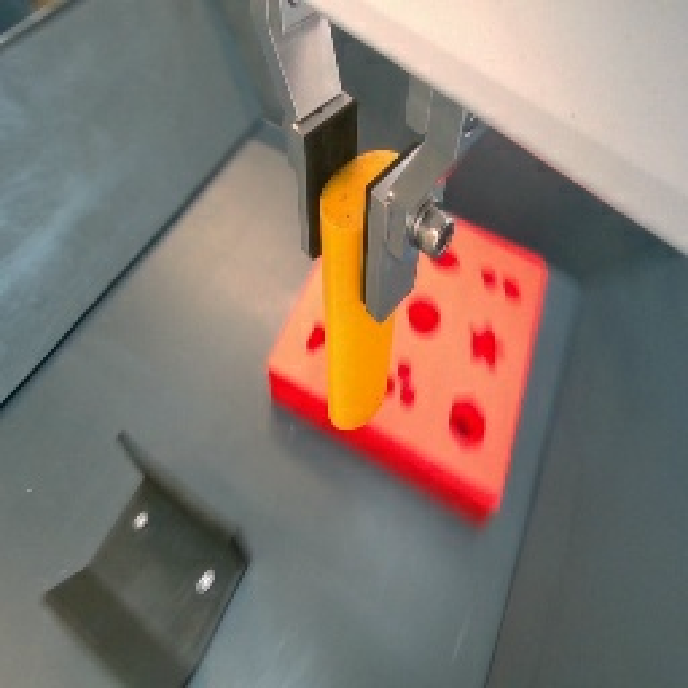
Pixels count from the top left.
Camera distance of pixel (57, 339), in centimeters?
46.1 cm

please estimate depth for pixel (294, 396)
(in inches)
16.4 in

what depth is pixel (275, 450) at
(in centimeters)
42.1 cm

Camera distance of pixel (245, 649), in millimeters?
346 mm

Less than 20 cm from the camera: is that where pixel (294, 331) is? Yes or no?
No

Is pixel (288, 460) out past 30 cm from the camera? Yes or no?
Yes

